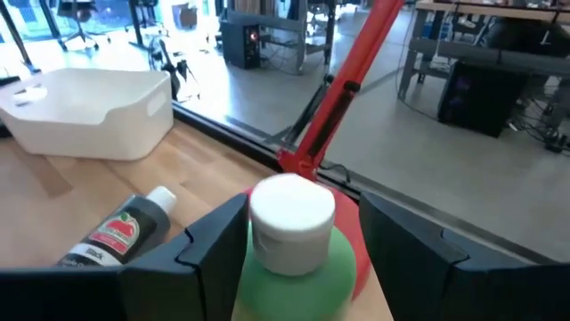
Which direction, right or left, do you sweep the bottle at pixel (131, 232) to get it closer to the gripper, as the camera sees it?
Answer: right
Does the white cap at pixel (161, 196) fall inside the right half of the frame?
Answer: no
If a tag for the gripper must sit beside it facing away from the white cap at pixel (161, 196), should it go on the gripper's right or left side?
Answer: right
